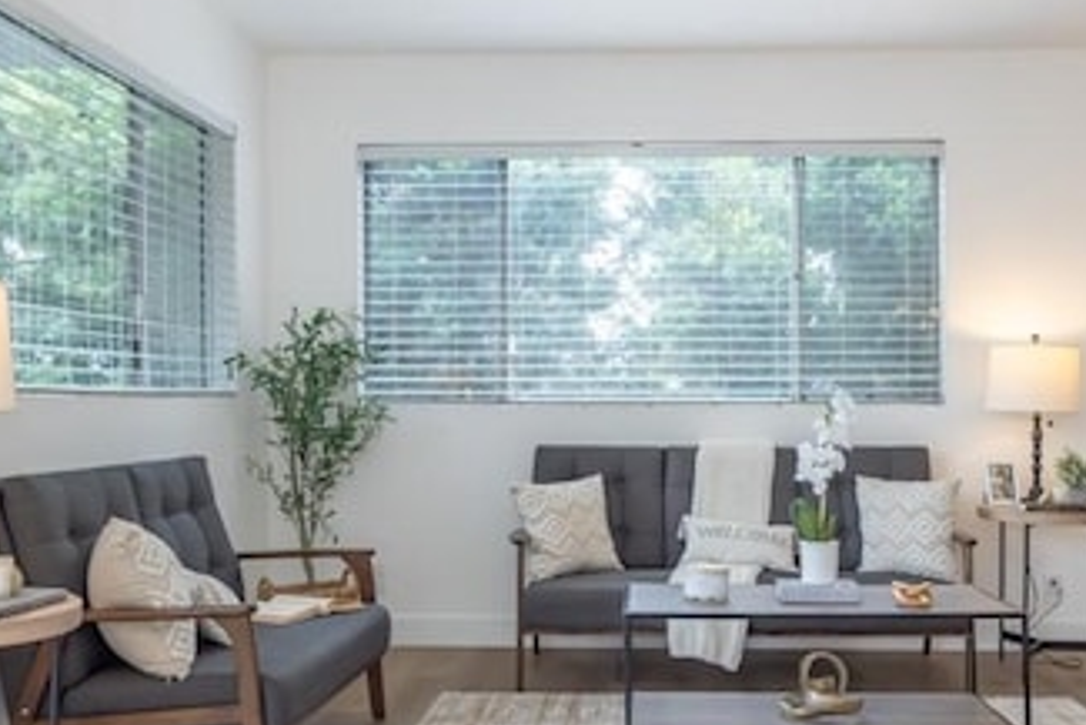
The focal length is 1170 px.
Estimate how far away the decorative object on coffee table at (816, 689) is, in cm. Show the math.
Edge pixels: (780, 702), (863, 701)
Actual span ≈ 24.2 cm
Span in pixels = √((863 - 780)² + (702 - 701)²) = 83 px
Distance from the camera = focal length × actual span / span in pixels = 1170 × 24.2 / 83 = 341.1 cm
